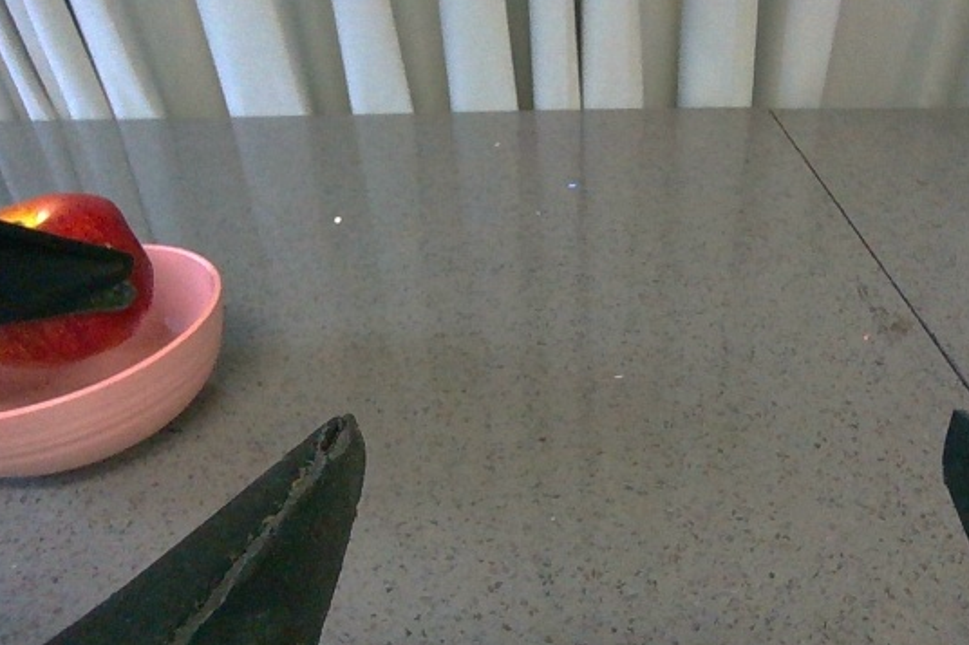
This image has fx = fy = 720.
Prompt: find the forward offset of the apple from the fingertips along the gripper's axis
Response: 16.5 cm

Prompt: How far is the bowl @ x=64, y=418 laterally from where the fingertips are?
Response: 19.1 cm left

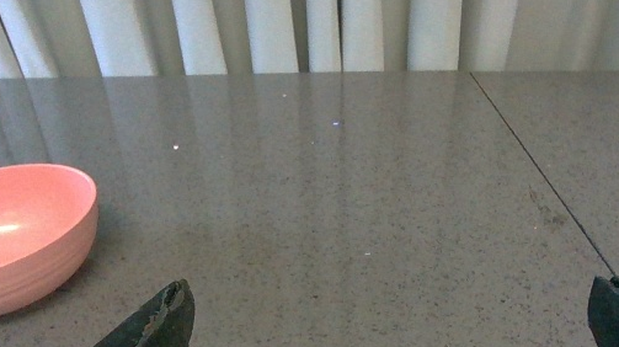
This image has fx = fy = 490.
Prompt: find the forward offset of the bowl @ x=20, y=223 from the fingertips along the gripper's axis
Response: 22.4 cm

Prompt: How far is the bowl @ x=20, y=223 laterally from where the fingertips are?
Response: 24.7 cm left

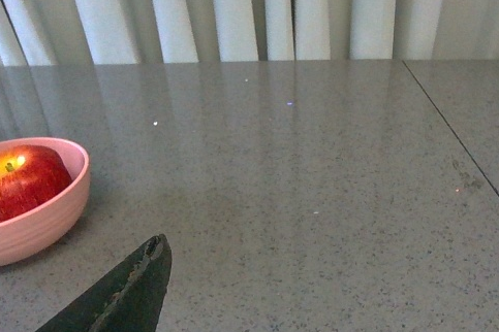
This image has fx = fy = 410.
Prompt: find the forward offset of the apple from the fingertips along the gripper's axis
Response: 16.6 cm

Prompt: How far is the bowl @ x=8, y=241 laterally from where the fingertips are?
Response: 19.0 cm left

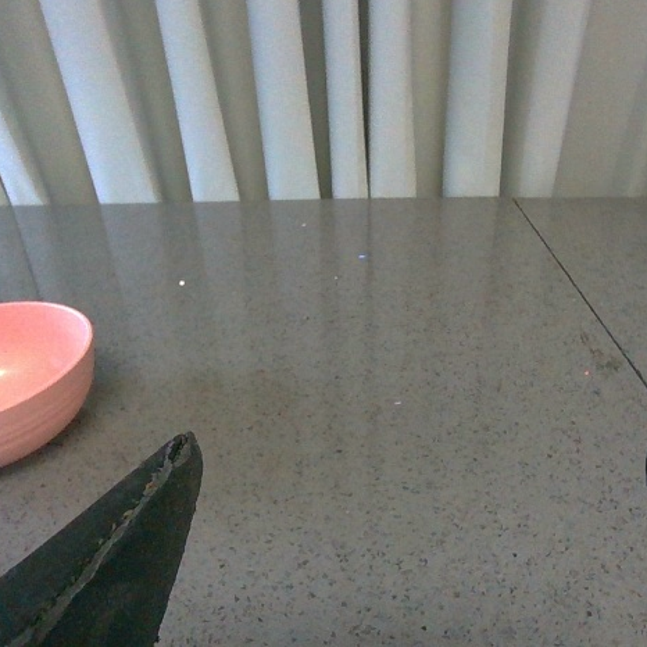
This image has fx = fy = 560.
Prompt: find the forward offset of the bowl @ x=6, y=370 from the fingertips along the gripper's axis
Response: 22.4 cm

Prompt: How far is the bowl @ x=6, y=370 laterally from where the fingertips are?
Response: 24.7 cm left

